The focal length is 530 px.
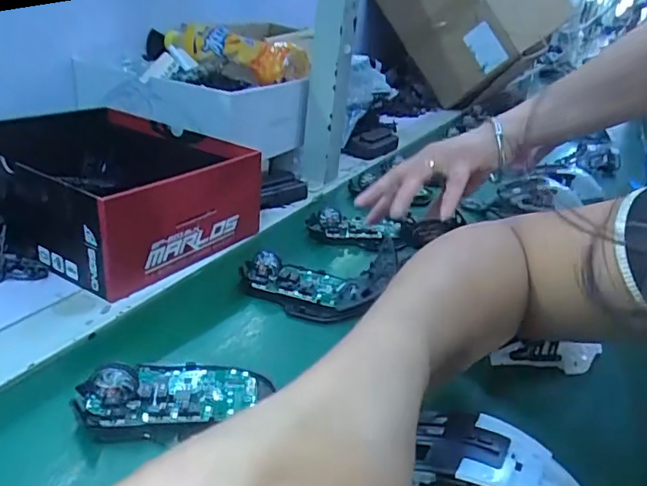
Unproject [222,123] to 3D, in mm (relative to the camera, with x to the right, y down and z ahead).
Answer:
(-115, -137, 619)

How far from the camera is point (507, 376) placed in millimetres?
391

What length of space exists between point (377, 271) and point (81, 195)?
247 mm

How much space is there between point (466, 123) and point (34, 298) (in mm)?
894

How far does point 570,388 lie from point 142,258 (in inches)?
13.77

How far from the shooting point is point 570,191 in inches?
28.55

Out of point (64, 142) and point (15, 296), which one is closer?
point (15, 296)

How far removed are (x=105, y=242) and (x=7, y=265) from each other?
108mm

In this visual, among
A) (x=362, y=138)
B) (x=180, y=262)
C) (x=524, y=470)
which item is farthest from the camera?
(x=362, y=138)

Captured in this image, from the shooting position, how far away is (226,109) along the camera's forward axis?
595 mm

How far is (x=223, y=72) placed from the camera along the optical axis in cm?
70.0

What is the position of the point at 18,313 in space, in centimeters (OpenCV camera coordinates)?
(-23.7, 5.5, 42.3)

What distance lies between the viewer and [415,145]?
3.133ft

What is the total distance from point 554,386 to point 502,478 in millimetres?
145

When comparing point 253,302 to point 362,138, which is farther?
point 362,138

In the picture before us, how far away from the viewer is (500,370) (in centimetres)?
39.3

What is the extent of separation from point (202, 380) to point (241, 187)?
234 millimetres

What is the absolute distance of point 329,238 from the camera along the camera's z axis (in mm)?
567

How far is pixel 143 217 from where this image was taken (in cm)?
43.9

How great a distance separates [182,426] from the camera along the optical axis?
1.047ft

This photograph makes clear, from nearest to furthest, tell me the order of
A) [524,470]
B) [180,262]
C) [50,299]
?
[524,470], [50,299], [180,262]

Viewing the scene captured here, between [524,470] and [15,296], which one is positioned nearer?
[524,470]

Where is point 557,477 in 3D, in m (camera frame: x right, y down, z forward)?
(0.126, 0.126, 0.285)
